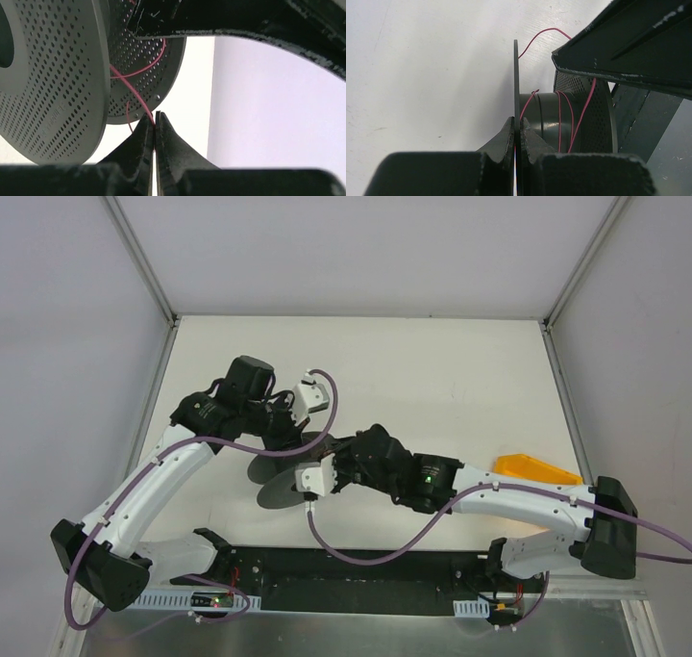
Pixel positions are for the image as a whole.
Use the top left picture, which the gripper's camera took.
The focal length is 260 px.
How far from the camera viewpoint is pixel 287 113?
23.77 inches

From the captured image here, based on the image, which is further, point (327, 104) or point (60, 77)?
point (327, 104)

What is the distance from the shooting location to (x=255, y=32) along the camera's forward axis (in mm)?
107

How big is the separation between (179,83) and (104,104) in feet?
1.542

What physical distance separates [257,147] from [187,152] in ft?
1.974

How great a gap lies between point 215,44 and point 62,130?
0.610 meters

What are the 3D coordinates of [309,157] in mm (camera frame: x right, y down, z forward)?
(291, 127, 584)

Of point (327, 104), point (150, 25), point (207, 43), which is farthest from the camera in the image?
point (207, 43)

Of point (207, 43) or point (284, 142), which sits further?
point (207, 43)

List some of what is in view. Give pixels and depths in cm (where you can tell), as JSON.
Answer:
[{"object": "cable", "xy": [134, 91]}, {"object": "perforated flange", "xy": [19, 59], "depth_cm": 13.7}]

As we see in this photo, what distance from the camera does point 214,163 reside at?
713 mm

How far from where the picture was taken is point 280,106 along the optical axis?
612 mm

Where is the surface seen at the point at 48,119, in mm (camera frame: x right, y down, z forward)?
(-70, 12, 144)

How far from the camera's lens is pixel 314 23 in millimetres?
89

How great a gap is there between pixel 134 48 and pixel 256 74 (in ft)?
1.702

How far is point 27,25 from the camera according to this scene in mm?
118

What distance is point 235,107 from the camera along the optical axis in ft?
2.219

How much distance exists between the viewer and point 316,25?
3.47 inches
